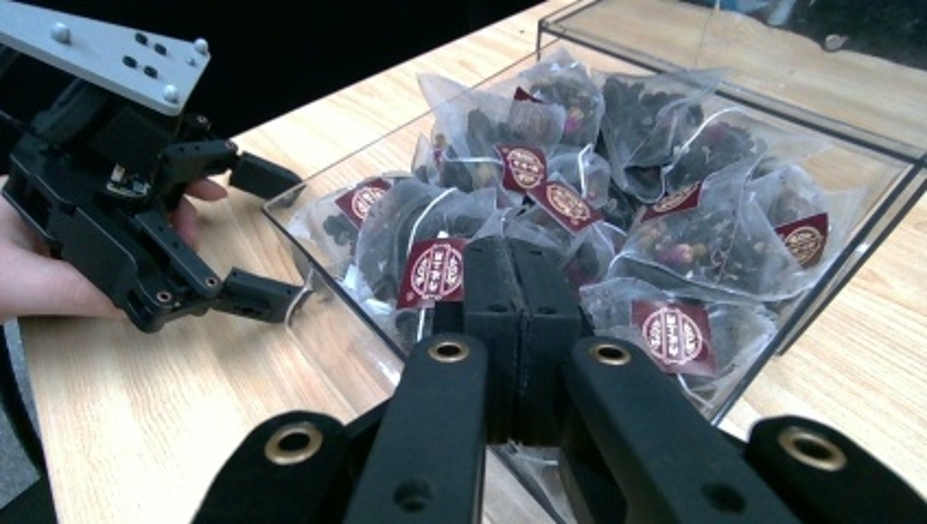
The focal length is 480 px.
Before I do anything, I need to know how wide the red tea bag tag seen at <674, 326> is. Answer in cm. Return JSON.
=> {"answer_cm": 1.7}
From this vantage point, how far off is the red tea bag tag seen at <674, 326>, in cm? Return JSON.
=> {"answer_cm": 12.5}
